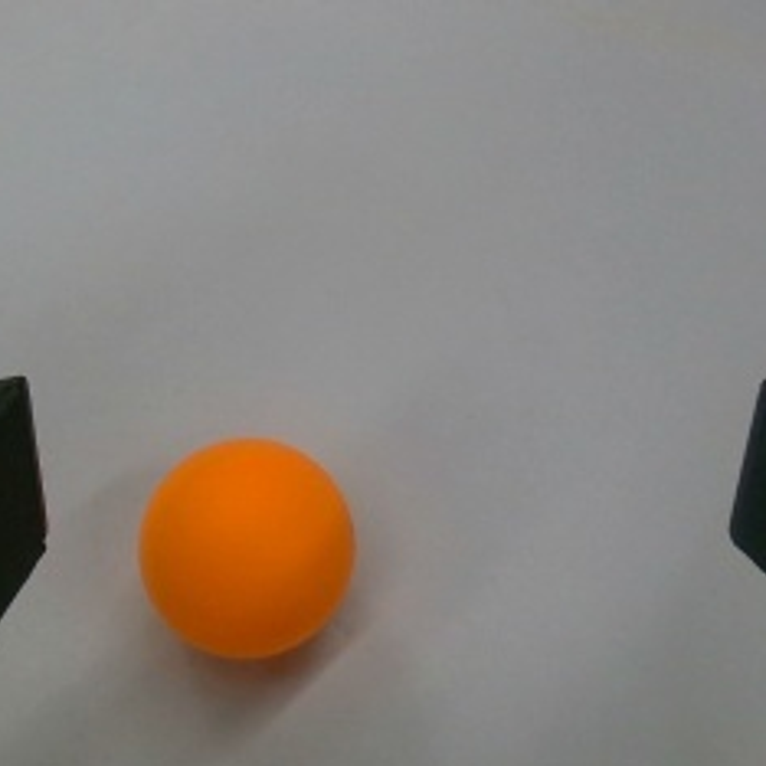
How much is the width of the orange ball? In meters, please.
Around 0.038 metres across.
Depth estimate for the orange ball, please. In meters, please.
It's roughly 0.121 metres from the lens.
